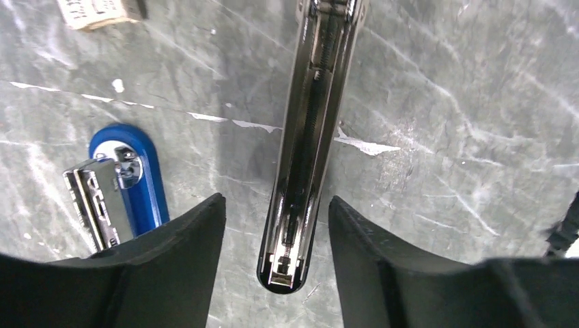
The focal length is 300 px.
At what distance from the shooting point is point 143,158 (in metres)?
0.163

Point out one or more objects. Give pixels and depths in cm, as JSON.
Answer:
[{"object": "blue stapler", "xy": [147, 184], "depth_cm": 16.8}]

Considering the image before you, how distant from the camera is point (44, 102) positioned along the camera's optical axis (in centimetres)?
16.4

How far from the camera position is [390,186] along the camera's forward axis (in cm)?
16.5

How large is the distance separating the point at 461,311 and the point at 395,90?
12.5 cm

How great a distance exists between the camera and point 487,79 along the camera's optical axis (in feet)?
0.470

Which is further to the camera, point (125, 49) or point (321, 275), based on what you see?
point (321, 275)

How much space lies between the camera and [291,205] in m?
0.145

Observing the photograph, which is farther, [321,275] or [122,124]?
[321,275]

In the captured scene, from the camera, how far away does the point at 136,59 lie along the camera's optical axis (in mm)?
153

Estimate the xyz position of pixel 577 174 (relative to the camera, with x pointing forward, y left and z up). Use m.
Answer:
(0.155, -0.153, -0.005)

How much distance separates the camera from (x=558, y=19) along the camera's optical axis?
133 mm

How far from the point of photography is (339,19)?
11.9 centimetres

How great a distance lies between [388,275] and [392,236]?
32mm

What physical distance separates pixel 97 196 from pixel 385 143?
14.9cm

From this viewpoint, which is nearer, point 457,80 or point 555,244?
point 457,80

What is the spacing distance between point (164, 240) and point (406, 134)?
4.97 inches

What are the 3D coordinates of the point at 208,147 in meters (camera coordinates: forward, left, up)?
(0.166, 0.045, 0.010)
